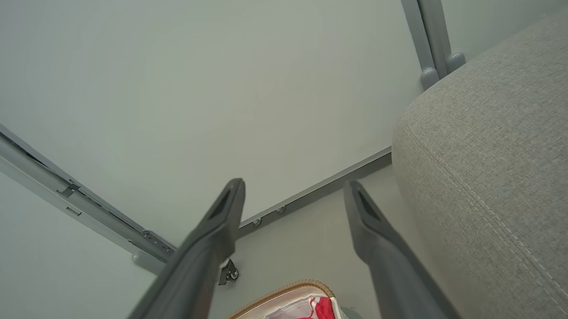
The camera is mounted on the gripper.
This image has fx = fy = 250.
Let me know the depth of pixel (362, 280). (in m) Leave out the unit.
0.54
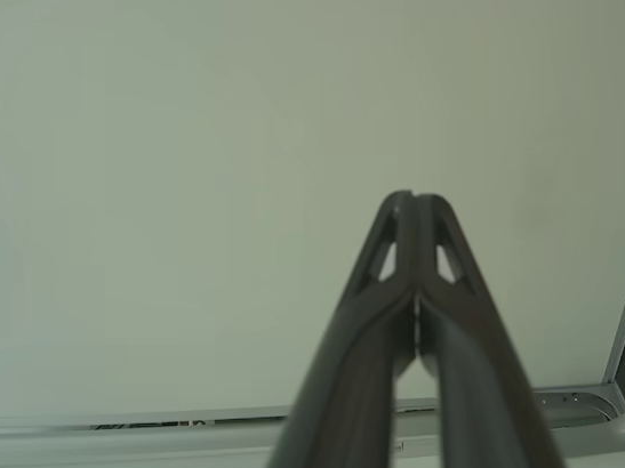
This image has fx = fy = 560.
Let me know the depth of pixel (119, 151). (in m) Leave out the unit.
0.67
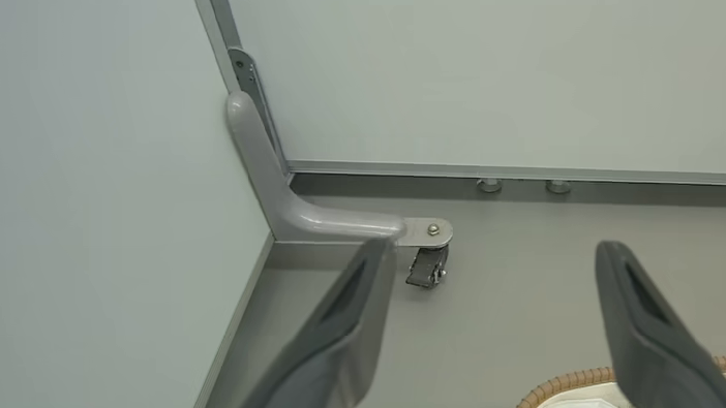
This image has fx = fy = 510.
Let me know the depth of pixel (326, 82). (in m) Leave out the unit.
0.62
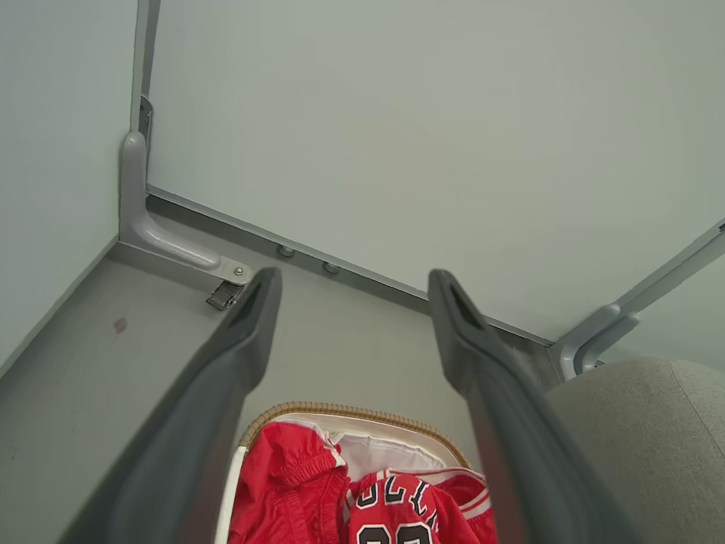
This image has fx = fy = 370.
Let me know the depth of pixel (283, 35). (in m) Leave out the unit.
0.46
